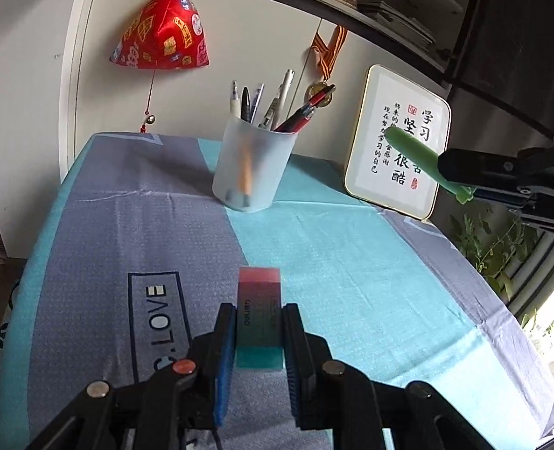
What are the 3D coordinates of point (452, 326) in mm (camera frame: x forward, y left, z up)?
(259, -196, -109)

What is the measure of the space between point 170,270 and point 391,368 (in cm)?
19.0

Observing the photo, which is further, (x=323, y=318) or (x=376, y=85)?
(x=376, y=85)

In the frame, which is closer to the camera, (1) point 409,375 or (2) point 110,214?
(1) point 409,375

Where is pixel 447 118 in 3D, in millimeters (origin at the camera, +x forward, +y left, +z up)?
(458, -333, 210)

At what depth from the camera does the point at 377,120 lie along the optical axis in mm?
436

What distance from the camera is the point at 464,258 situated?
0.422 meters

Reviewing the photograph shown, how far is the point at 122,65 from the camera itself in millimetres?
461

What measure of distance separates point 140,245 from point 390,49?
82.3cm

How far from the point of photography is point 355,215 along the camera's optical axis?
0.394 m

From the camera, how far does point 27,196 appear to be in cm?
50.5

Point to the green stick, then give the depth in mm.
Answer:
(415, 151), 147 mm

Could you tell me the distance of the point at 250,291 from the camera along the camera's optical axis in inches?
4.83

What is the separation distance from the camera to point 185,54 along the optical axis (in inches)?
18.06

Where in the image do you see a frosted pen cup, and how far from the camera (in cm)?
(249, 165), 28.2 cm

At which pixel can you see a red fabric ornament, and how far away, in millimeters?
[163, 36], 361 millimeters

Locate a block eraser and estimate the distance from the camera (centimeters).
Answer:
(259, 305), 11.9 centimeters

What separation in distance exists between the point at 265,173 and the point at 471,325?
11.82 inches

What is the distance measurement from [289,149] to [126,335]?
232 millimetres

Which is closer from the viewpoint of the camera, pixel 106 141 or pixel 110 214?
pixel 110 214

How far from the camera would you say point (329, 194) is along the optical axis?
1.401 ft
